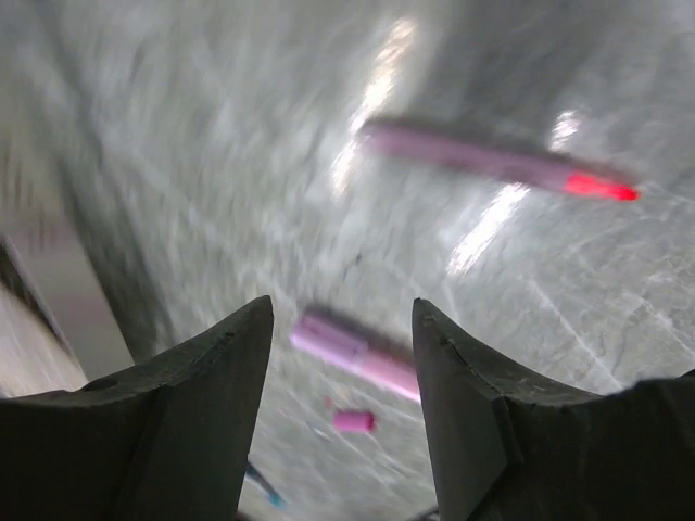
Prompt: What's the straight-line gap from fingertip to the pink cap at (345,420), in cm? Format: JSON
Response: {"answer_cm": 19.1}

Prompt: Given the gripper's current pointing direction, how far ahead of the fingertips is the lilac cap at (315,335), in cm? Format: JSON
Response: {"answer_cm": 4.1}

